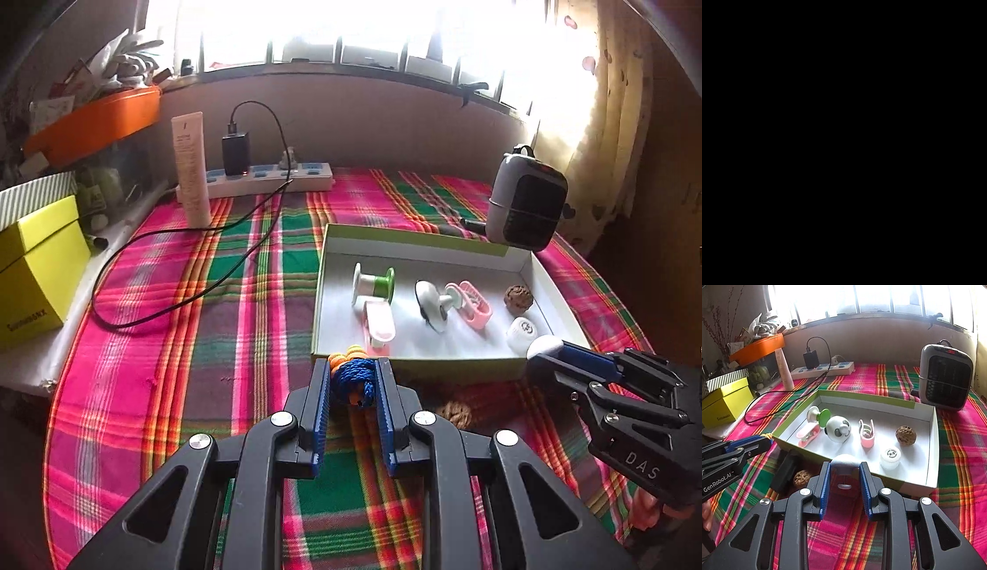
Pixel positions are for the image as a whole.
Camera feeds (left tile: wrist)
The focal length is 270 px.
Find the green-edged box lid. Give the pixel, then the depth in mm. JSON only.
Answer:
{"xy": [412, 234], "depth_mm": 259}

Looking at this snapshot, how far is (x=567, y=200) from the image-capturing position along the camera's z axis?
1.890 ft

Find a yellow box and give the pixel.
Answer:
(35, 268)

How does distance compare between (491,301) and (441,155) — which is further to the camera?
(441,155)

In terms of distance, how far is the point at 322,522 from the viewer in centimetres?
11.1

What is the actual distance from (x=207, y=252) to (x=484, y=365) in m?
0.285

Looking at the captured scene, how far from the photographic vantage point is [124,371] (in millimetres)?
153

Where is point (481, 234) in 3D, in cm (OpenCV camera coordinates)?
(19.1, -9.2, 35.4)

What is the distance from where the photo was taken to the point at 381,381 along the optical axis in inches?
3.99

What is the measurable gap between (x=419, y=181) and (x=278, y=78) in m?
0.356

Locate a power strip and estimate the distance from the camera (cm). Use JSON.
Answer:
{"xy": [272, 178], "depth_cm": 36.9}

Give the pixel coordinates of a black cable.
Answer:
[145,303]

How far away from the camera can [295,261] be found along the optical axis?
26.4 cm

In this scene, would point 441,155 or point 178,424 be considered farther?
point 441,155

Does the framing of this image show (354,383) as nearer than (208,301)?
Yes

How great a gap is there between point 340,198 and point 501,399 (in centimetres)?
33.9

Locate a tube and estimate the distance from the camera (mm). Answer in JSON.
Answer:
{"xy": [193, 171], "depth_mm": 249}

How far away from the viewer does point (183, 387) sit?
0.516 ft

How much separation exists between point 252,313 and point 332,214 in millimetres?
182

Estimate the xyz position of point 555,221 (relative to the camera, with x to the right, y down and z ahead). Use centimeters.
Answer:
(28.7, -10.7, 29.0)

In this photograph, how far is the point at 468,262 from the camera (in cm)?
28.1

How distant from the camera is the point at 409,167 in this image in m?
0.558
